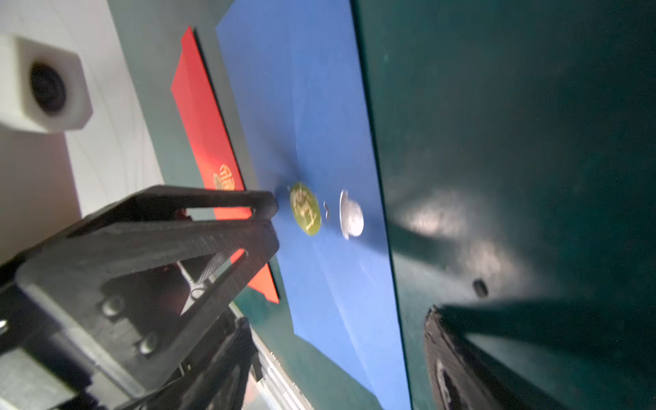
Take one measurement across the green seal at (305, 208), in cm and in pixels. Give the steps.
Physical span ~ 3.0 cm
Opposite edges: (299, 182), (312, 235)
Span in pixels = sqrt((312 - 299)**2 + (235 - 182)**2) = 55 px
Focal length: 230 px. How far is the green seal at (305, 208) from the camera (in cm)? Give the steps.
Depth = focal length * physical span / span in pixels = 230 * 3.0 / 55 = 12.5 cm
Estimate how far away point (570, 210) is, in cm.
5.5
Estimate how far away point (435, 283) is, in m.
0.087
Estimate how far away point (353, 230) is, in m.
0.111
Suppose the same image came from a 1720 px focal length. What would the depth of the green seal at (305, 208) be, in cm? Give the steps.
Depth = focal length * physical span / span in pixels = 1720 * 3.0 / 55 = 93.8 cm
